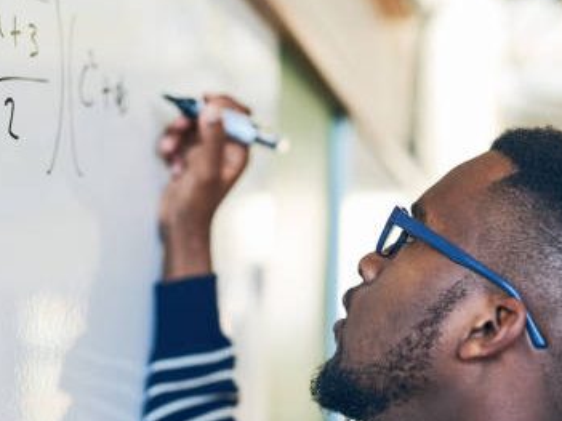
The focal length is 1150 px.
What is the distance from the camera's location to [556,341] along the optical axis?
0.96 meters

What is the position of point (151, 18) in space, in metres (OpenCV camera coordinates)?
(-0.12, -0.18, 1.08)

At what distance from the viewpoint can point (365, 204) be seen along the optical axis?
7.25 ft

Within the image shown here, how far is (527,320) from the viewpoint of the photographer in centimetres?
96

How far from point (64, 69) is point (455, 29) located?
224 cm

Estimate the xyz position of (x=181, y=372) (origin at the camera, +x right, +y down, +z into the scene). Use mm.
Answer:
(-96, 156, 1109)

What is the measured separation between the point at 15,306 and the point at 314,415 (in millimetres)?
1234

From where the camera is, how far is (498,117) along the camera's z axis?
3.25 metres

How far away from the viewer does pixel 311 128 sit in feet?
6.03

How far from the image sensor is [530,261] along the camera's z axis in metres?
0.97

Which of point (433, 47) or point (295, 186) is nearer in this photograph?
point (295, 186)

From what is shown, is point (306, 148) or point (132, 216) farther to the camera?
point (306, 148)

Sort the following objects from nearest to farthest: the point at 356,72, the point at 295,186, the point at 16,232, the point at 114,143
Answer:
the point at 16,232 → the point at 114,143 → the point at 295,186 → the point at 356,72

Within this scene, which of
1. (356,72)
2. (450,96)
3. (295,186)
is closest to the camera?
(295,186)

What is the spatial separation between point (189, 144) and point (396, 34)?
1656mm

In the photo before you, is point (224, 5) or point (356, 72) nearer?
point (224, 5)

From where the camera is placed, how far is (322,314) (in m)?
1.97

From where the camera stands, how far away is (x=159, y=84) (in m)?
1.11

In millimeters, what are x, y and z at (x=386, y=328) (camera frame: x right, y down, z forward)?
(93, 104, 1006)

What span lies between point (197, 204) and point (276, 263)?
49 centimetres

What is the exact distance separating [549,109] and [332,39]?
175 cm

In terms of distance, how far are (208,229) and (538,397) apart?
36 cm

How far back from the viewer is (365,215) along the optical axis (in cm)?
222
